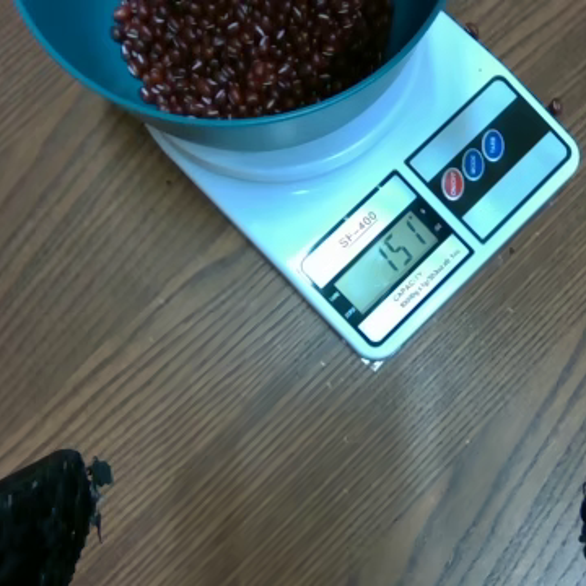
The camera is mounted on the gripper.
* **the display at 393,254 horizontal side vs hand:** right
* **the scale at 378,210 left-right relation to gripper:** right
* **approach-axis distance from fingertips to the display at 393,254 (millimetres):** 166
